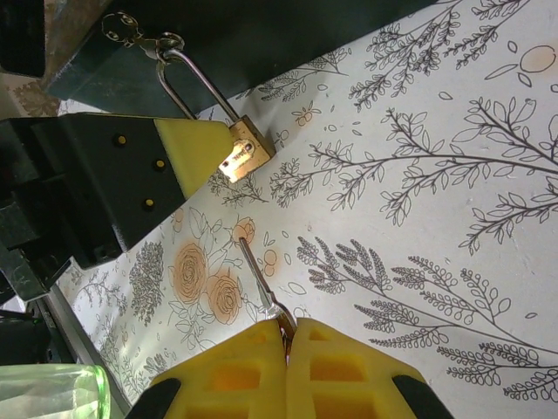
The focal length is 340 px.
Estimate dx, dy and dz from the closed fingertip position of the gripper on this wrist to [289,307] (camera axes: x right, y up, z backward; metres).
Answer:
(0.003, -0.010, -0.066)

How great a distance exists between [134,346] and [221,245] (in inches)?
4.93

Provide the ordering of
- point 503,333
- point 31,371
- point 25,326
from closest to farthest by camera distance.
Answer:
point 503,333, point 31,371, point 25,326

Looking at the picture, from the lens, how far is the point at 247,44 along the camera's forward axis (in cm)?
16.3

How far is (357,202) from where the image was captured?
0.469 feet

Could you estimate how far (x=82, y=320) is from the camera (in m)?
0.34

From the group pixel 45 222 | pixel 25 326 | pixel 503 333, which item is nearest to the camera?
pixel 503 333

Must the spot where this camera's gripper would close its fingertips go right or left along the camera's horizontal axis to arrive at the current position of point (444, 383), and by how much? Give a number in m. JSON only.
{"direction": "right", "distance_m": 0.052}

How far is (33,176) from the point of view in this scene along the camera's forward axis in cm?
12.4

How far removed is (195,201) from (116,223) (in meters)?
0.09

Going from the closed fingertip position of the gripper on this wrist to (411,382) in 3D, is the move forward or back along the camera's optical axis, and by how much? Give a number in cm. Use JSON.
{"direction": "back", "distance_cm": 3.2}

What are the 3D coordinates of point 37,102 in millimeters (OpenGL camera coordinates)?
(-442, 193, -608)

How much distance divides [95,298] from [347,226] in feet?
0.94

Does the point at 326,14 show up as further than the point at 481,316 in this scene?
Yes

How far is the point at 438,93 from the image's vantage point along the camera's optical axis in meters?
0.13

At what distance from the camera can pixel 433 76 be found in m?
0.13

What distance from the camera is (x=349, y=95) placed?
0.15 m

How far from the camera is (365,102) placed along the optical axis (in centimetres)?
14.8

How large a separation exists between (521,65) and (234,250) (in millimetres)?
151

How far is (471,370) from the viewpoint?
105 millimetres

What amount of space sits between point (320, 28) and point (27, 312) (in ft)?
1.67

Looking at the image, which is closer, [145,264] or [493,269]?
[493,269]

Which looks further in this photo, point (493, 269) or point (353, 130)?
point (353, 130)

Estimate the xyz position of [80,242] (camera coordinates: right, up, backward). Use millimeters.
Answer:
(-85, -14, -143)

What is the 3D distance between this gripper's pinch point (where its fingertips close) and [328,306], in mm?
55

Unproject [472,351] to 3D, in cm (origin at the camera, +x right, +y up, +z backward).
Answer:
(6.0, -4.5, -10.6)

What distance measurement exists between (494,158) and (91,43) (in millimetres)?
178
